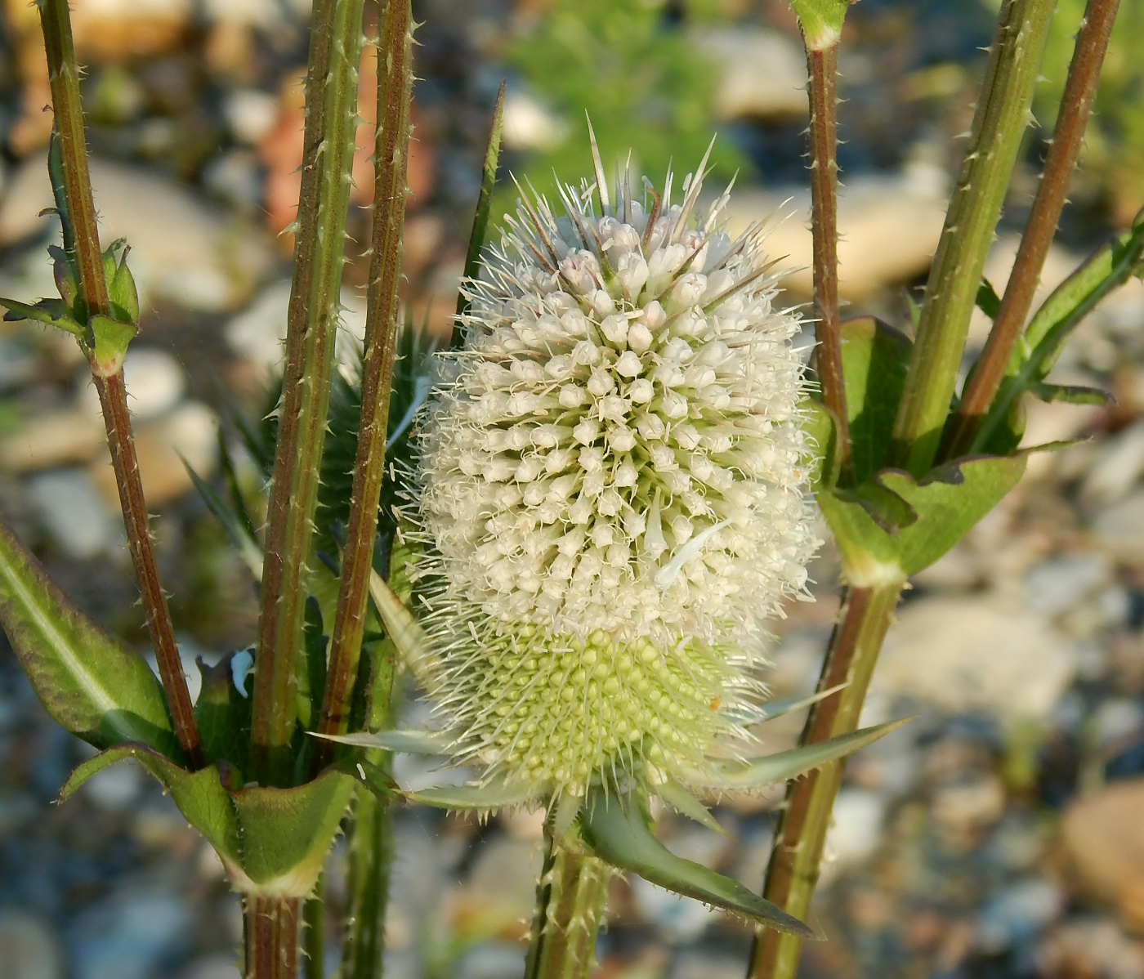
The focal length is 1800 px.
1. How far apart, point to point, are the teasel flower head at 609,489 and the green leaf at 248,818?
5 cm
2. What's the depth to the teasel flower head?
18 cm
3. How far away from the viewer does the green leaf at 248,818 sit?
19 cm
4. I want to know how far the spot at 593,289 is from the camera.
18 cm
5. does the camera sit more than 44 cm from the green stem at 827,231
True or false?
false
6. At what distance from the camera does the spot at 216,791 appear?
19 cm
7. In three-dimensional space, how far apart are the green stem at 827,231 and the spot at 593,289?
3 cm
